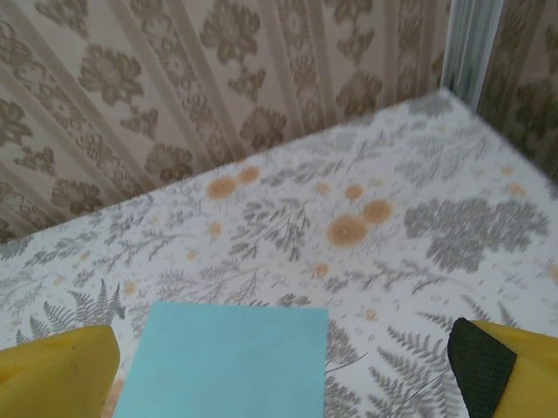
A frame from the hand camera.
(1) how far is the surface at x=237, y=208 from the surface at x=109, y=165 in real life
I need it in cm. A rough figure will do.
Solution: approximately 19 centimetres
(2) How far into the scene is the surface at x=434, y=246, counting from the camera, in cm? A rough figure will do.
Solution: approximately 33 centimetres
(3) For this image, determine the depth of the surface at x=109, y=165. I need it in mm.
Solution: approximately 452 millimetres
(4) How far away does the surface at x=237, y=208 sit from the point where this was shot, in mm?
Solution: approximately 424 millimetres
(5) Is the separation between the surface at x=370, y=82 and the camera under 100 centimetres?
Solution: yes
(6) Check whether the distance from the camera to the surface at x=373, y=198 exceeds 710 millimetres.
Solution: no
